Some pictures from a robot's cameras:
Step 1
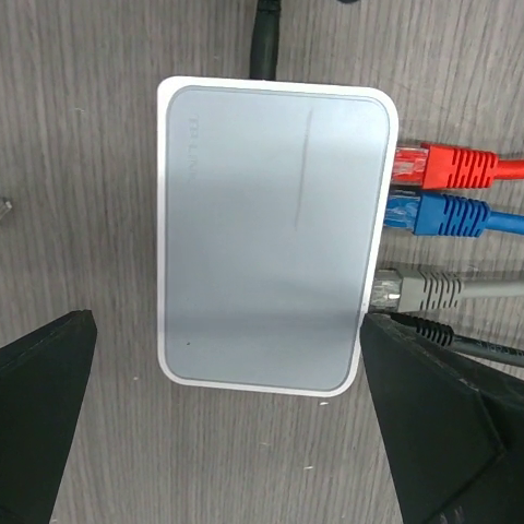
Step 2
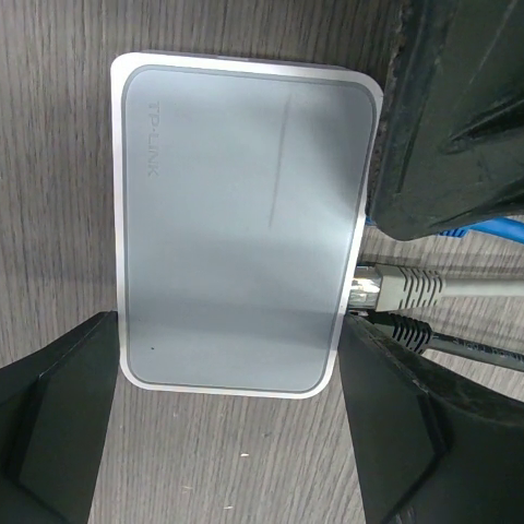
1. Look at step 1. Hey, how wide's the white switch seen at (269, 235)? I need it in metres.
0.068 meters.
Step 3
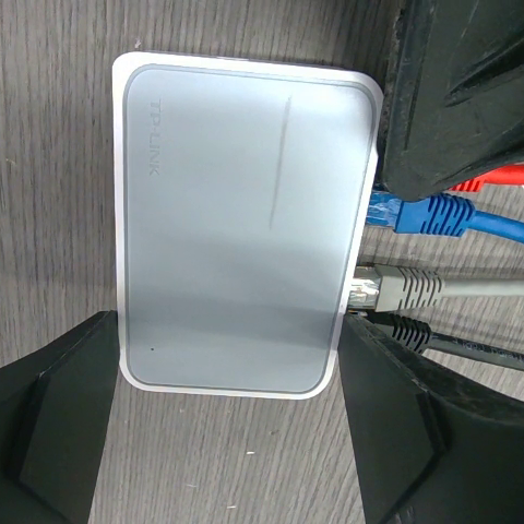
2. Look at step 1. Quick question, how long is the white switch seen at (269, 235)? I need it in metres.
0.102 meters.
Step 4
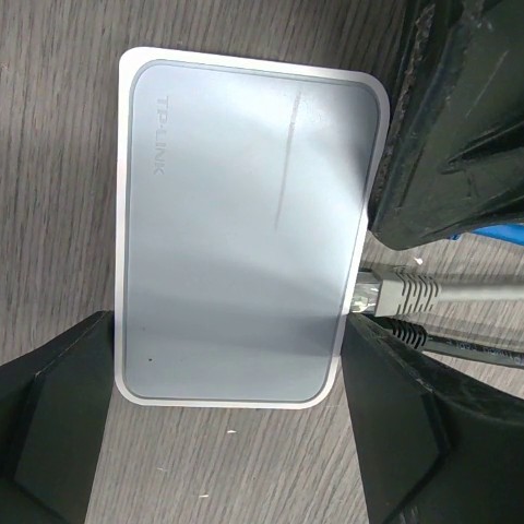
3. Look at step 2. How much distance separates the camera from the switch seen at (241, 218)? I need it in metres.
0.130 meters.
